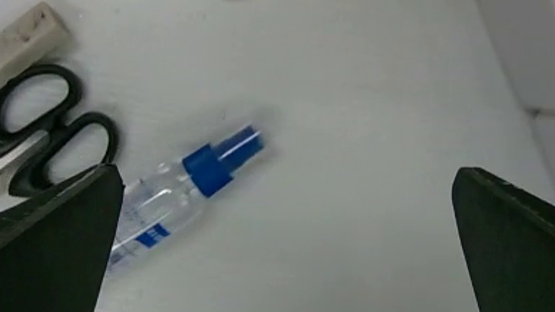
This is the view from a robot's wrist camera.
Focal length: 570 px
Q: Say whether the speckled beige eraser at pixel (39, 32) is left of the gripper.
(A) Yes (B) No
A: (A)
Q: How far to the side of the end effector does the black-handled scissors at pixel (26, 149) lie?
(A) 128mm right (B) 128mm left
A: (B)
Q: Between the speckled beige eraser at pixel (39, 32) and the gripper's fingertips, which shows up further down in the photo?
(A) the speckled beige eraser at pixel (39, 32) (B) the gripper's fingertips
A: (B)
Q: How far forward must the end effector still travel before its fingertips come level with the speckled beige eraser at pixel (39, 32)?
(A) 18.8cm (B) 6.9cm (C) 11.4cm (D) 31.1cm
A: (C)
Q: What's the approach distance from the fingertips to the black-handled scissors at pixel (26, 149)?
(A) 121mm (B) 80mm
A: (B)
